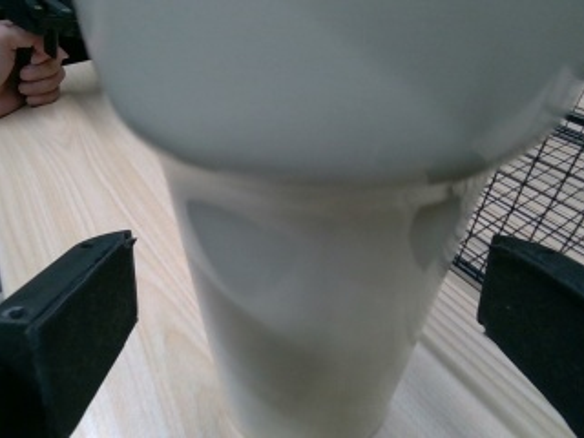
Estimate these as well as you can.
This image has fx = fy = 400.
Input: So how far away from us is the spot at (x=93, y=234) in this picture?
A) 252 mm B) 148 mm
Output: A
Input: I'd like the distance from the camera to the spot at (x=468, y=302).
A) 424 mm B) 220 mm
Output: B
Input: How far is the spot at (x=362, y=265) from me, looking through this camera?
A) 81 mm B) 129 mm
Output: A
